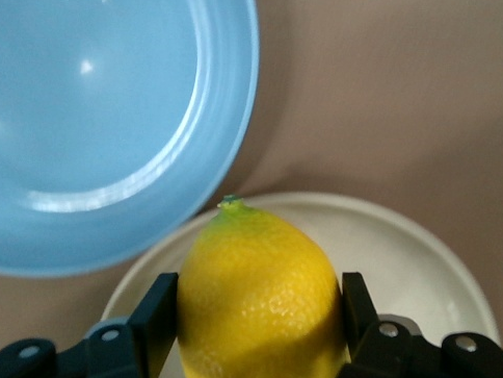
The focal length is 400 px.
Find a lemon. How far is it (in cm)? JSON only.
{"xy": [260, 316], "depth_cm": 12.4}
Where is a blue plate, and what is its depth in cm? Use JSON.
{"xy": [105, 16], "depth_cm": 18.4}
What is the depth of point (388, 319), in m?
0.119
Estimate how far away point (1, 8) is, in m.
0.183
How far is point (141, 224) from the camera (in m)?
0.186
